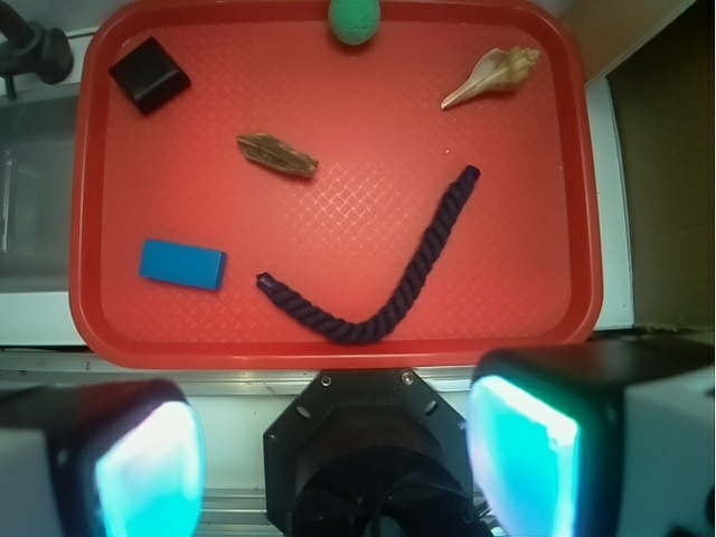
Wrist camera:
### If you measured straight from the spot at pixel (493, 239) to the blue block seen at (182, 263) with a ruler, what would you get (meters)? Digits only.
0.254

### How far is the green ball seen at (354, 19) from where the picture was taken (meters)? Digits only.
0.284

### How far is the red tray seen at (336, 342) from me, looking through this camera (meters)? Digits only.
0.295

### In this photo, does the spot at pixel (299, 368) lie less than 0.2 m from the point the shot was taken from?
No.

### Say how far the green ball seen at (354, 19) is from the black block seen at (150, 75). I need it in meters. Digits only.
0.170

